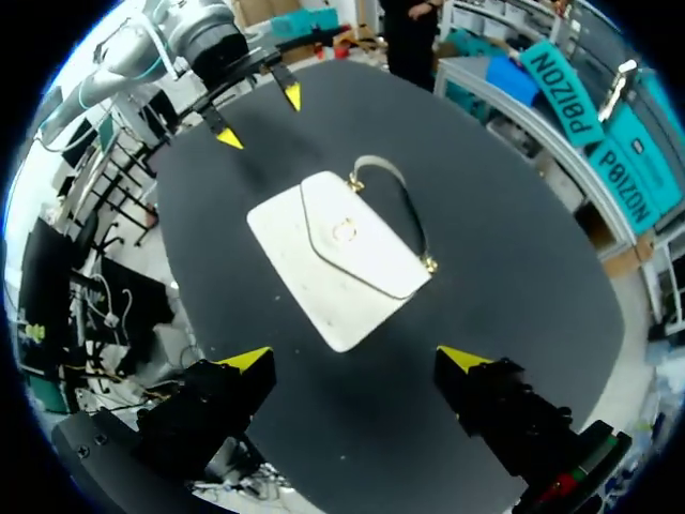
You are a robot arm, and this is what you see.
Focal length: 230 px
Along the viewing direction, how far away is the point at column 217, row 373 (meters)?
0.067 meters or so.
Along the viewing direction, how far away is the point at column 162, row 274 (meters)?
1.164 meters or so.
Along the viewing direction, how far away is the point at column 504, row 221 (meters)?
0.306 meters or so.
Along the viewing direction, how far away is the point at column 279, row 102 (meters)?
0.444 meters or so.
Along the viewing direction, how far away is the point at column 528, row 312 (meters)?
0.259 meters or so.
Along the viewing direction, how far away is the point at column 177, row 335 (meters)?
0.855 meters or so.
